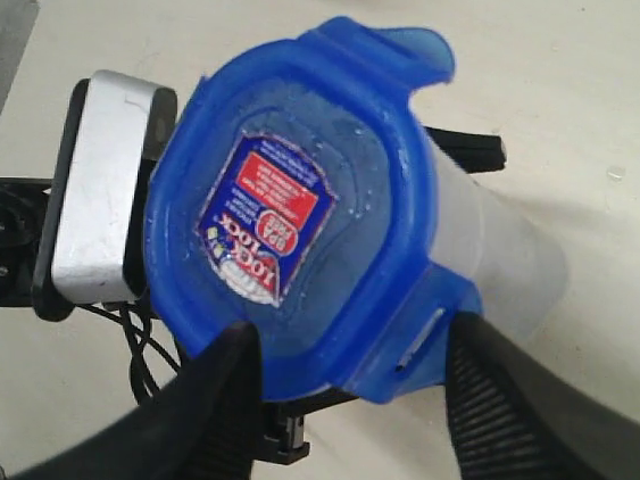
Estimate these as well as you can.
Quick one: depth of point column 608, row 217? I need it in inches. A rough figure will do. Return JSON.
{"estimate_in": 10}
Distance of point column 90, row 135 from the lens? I need it in inches. A rough figure will do. Return JSON.
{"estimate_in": 7}
closer one? point column 121, row 66 / point column 415, row 282
Return JSON.
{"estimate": "point column 415, row 282"}
Report the depth value at point column 325, row 49. I need it in inches. A rough figure will do. Return JSON.
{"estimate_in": 5}
How far does point column 285, row 91 lie from the point of view of this shot? I need it in inches. A rough figure will do. Return JSON.
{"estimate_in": 5}
At what distance from the camera does point column 426, row 241 appear? I need it in inches. A rough figure will do. Return JSON.
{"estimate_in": 5}
Estimate the real-world distance between point column 90, row 135 and point column 285, row 91. I need it in inches. A rough figure will do. Return JSON.
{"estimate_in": 3}
How far from point column 426, row 241 is point column 325, row 49? I need it in inches. A rough figure will do. Return JSON.
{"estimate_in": 2}
